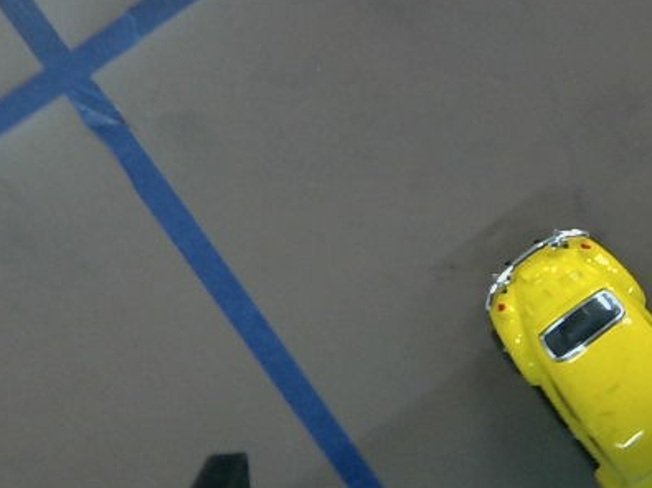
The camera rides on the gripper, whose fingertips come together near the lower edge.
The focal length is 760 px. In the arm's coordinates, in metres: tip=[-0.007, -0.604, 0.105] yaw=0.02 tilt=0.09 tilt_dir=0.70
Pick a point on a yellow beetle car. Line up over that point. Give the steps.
Yellow beetle car: at (576, 328)
Going straight down, the gripper lands at: (435, 350)
Error right in the picture ≈ 0.040 m
Error up in the picture ≈ 0.012 m
Picture right, in the arm's axes = (cos(yaw), sin(yaw)) = (cos(0.02), sin(0.02)) = (1.000, 0.020)
Picture up, in the arm's axes = (-sin(yaw), cos(yaw)) = (-0.020, 1.000)
Move = error right × picture right + error up × picture up = 0.040 × (1.000, 0.020) + 0.012 × (-0.020, 1.000) = (0.040, 0.013) m
New position = tip + move = (-0.007, -0.604) + (0.040, 0.013) = (0.033, -0.591) m
Distance to move = √(0.040² + 0.013²) = 0.042 m
Lined up to begin with (within 0.02 m)? 0.042 ≥ 0.02, so no
